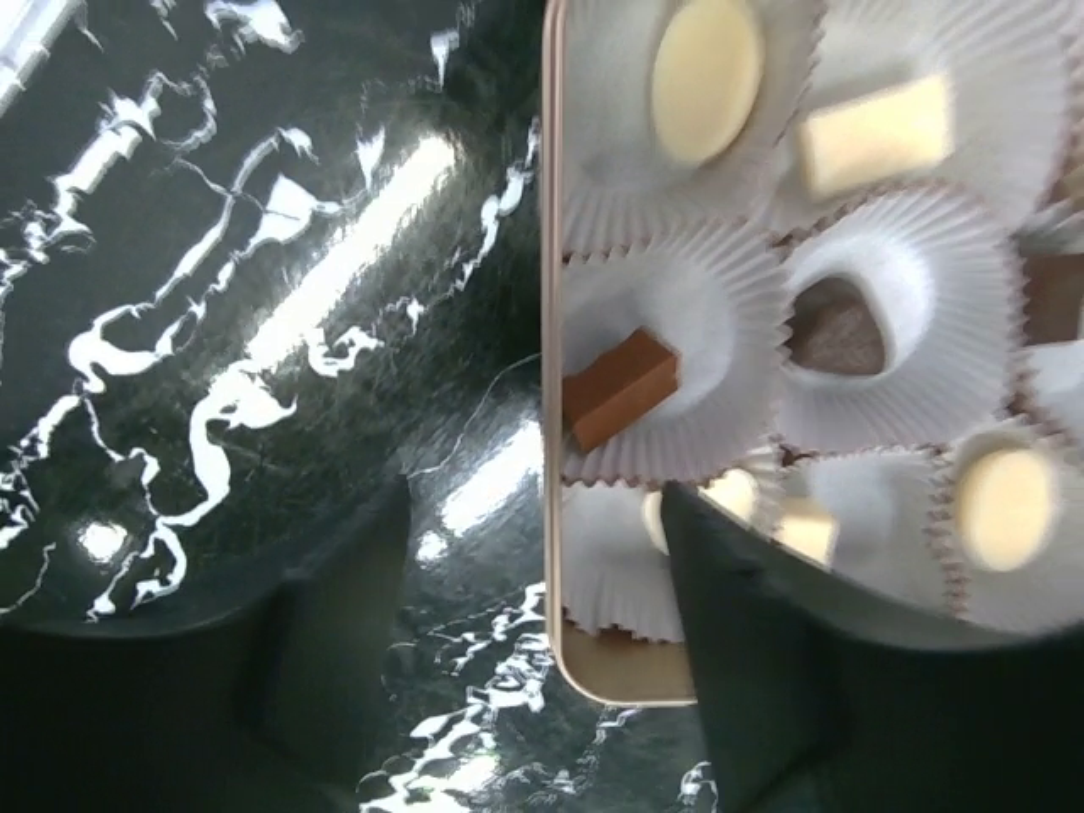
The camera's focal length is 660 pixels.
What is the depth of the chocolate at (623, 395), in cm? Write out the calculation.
Real size ≈ 2.1 cm
Endpoints: (598, 357), (639, 419)
Apparent size = √((639 - 598)² + (419 - 357)²) = 74 px
Depth = focal length × real size / apparent size = 660 × 2.1 / 74 = 18.7 cm
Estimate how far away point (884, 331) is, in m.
0.186
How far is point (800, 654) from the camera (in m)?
0.076
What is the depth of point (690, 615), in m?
0.130
